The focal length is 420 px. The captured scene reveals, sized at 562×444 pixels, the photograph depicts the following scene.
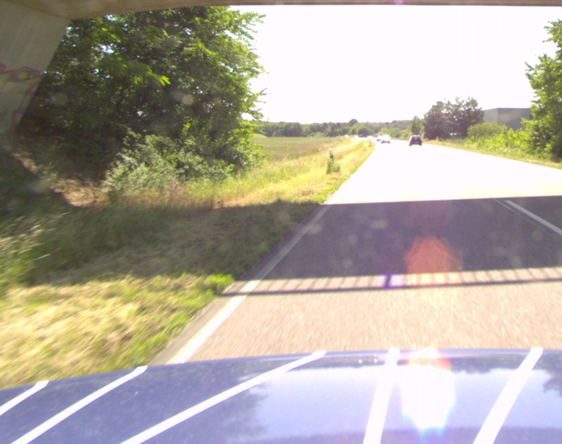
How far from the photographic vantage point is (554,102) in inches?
817

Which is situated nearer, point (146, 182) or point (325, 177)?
point (146, 182)

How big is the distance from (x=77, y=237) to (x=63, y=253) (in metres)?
1.02

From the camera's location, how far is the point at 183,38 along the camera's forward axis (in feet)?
56.8

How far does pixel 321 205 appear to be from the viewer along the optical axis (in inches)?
407

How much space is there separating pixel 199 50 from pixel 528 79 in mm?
18137

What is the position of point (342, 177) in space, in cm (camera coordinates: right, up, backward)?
(237, 162, -1593)

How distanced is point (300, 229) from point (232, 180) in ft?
26.9

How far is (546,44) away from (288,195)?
717 inches

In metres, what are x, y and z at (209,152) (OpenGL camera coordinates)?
(-2.39, 2.55, -16.15)

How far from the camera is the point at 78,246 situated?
694cm

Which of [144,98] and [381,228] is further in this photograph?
[144,98]

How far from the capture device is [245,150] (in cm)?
1846

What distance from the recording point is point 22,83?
12.4m

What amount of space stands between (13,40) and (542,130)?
25.3 meters

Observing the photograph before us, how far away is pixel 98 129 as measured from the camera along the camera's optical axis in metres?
14.5

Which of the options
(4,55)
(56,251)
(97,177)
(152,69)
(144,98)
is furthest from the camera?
(152,69)

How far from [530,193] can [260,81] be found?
1188 centimetres

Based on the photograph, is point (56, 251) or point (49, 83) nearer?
point (56, 251)

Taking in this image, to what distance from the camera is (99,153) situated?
14860 mm

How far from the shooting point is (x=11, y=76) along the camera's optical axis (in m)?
12.1

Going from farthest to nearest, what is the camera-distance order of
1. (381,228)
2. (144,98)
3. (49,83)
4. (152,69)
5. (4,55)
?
(152,69), (144,98), (49,83), (4,55), (381,228)

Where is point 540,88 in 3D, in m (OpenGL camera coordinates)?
(15.03, 7.49, -20.95)
